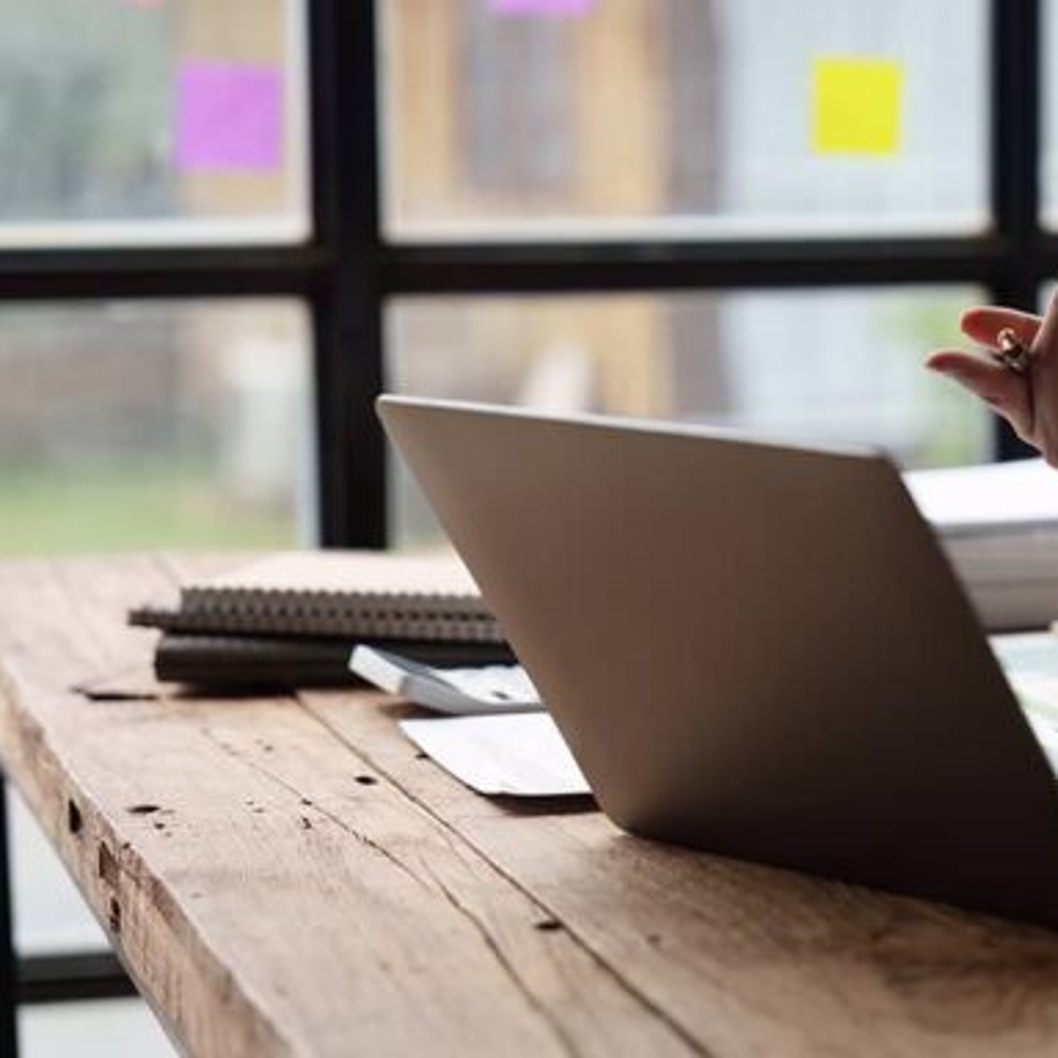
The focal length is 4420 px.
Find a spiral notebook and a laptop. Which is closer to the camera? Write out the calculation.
Spiral notebook: at (334, 599), depth ~ 205.1 cm
Laptop: at (841, 687), depth ~ 148.2 cm
Depths: 148.2 < 205.1
Answer: laptop
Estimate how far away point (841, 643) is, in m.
1.465
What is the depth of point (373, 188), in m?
2.712
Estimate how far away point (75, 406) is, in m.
2.721
